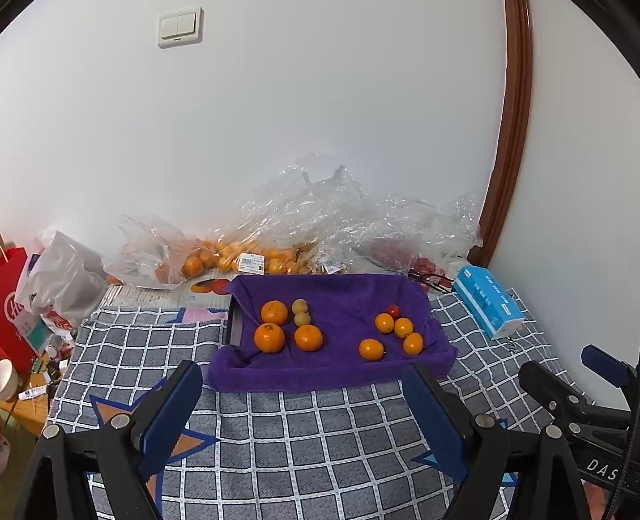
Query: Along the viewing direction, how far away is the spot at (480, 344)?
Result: 16.1 inches
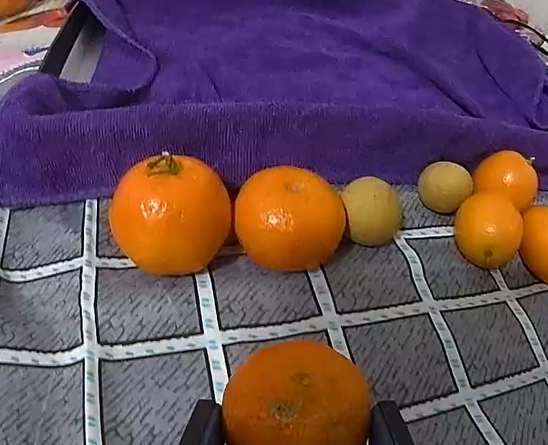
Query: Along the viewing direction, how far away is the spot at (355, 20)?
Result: 12.5 inches
